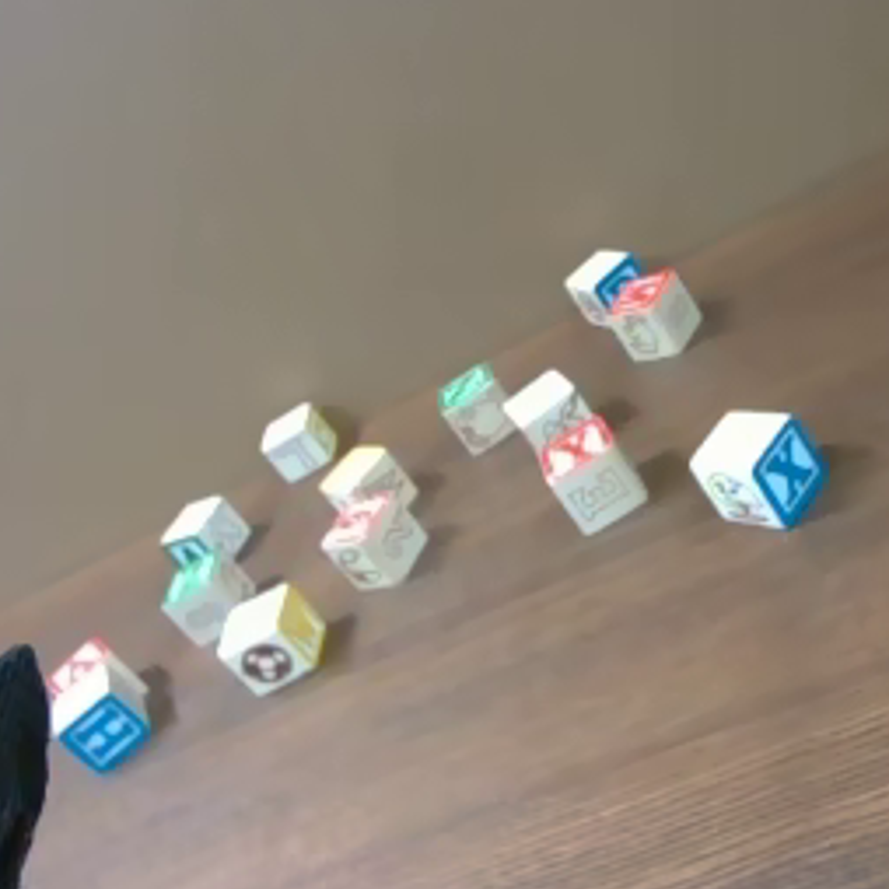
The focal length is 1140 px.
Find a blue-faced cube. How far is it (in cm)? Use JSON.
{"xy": [761, 467], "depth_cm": 39.0}
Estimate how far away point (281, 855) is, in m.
0.40
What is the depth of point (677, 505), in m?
0.44
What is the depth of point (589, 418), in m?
0.51
